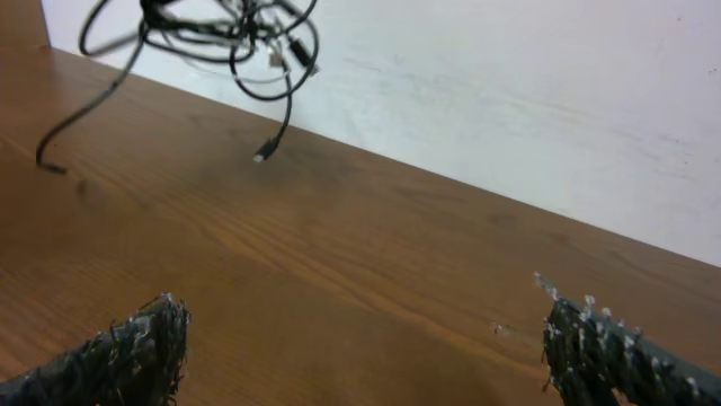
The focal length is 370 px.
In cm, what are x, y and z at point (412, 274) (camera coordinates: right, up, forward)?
(5.9, -7.8, 38.7)

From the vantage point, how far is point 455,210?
52.6 centimetres

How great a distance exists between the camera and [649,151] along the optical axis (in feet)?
1.648

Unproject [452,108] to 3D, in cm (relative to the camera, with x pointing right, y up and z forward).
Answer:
(15.0, 14.5, 57.4)

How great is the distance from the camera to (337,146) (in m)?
0.648

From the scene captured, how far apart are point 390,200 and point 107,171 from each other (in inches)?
14.28

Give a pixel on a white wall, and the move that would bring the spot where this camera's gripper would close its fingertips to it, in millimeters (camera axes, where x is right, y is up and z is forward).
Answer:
(508,91), offset (223, 195, 441)

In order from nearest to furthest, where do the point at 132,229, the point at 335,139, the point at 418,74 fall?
the point at 132,229 < the point at 418,74 < the point at 335,139

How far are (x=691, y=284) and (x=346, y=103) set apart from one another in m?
0.557

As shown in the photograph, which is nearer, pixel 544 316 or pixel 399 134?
pixel 544 316

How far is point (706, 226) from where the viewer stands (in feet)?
1.688

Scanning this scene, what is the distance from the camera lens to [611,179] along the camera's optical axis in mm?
533

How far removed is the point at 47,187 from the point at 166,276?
0.206m

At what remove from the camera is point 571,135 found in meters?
0.529

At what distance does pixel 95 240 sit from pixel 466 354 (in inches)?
14.03

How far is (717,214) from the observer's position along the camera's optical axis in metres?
0.504

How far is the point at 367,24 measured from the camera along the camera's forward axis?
568 mm

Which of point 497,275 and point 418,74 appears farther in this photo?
point 418,74
